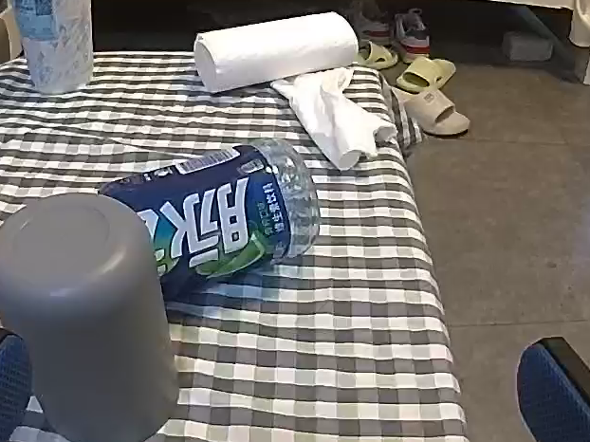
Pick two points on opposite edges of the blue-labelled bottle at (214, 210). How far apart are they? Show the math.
Physical span ~ 6.7 cm
Endpoints: (197, 156), (236, 275)
Span in the image = sqrt((236 - 197)**2 + (275 - 156)**2) = 125 px
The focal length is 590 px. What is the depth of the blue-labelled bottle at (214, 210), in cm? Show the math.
Distance = focal length * physical span / span in the image = 590 * 6.7 / 125 = 31.6 cm
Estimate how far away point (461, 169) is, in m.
1.324
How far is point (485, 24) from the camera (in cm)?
197.2
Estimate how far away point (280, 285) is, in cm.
33.1
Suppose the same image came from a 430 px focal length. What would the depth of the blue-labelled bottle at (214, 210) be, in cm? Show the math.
Distance = focal length * physical span / span in the image = 430 * 6.7 / 125 = 23.0 cm
